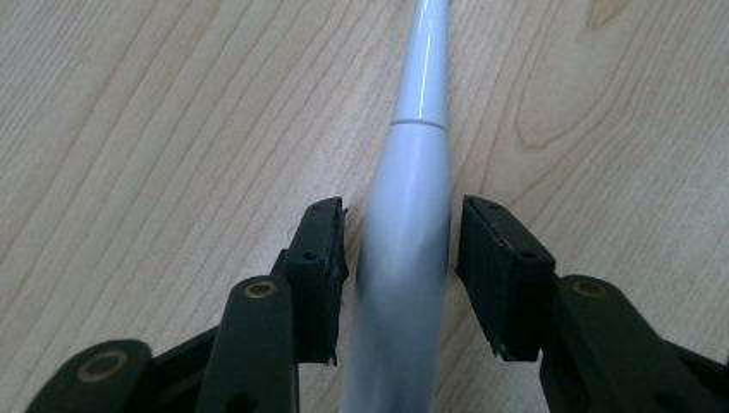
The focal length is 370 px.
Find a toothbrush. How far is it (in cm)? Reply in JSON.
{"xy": [391, 365], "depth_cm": 8.4}
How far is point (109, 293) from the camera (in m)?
0.12
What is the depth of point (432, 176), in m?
0.09
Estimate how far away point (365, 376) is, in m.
0.09
